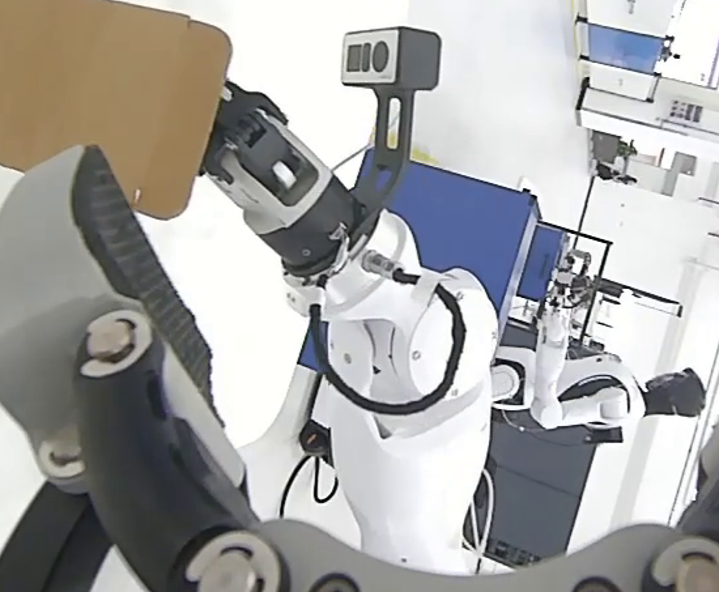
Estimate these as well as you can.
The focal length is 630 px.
**Question:** Depth estimate for the carton near (x=42, y=89), please. Measure in mm. Just the number.
**Answer:** 267

**Question:** How far is it from the carton near (x=42, y=89) over to the point at (x=616, y=464) (mm)? Just the number.
**Answer:** 7813

**Question:** From where this photo was taken, how far away is the point at (x=67, y=562) (mm)? Just the number.
**Answer:** 94

